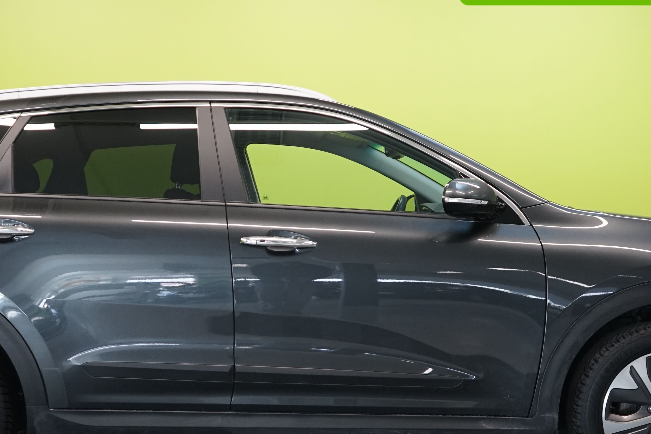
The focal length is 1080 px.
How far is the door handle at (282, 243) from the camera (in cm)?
384.9
